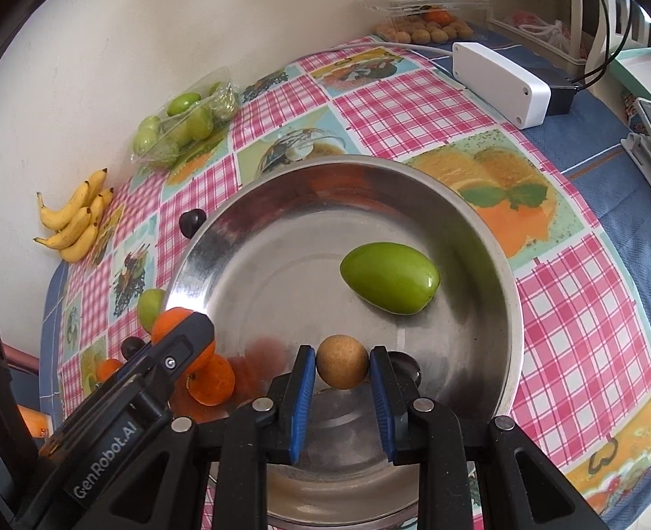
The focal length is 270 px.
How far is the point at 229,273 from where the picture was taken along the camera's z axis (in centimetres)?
20.7

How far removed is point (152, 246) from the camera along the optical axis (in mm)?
278

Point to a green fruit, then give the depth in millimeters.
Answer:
[390,278], 132 millimeters

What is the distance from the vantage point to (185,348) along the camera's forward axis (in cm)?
11.1

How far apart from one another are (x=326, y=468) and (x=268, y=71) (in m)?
0.517

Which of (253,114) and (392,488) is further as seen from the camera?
(253,114)

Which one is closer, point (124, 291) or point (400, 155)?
point (400, 155)

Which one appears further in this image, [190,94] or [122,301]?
[190,94]

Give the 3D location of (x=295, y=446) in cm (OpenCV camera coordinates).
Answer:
(-0.9, 5.0, 6.4)

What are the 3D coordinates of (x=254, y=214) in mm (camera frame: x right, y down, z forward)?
(-55, -39, 202)

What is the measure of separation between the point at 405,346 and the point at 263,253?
0.124 metres

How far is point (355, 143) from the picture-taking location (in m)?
0.223

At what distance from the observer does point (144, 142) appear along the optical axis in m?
0.301

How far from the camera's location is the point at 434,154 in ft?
0.623

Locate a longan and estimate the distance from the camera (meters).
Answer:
[342,361], 0.113 meters

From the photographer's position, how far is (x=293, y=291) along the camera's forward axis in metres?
0.184

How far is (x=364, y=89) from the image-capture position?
0.254 meters

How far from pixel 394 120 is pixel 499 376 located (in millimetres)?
223

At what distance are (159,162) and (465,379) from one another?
427mm
